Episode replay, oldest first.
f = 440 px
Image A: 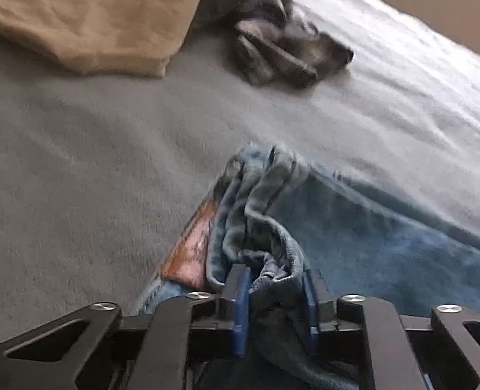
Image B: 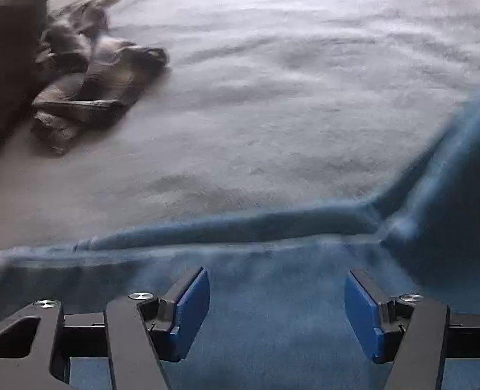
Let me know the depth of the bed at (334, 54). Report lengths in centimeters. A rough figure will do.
38 cm.
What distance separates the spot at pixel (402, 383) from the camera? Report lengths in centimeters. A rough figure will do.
7 cm.
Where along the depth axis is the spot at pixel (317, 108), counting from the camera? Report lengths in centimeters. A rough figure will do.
32 cm.
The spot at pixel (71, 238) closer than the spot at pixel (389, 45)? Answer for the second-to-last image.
Yes.
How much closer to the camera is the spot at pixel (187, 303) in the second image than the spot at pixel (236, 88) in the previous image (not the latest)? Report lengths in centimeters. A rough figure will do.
26 cm.
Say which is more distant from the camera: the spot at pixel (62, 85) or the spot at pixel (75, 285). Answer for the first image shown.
The spot at pixel (62, 85).
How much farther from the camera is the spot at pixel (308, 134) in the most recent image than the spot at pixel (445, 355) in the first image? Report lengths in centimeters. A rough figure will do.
22 cm.
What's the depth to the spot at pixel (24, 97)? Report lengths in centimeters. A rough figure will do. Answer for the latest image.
40 cm.
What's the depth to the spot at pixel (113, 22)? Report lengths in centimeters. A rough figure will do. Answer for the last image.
56 cm.
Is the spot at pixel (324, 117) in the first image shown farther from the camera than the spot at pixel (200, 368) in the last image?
Yes.
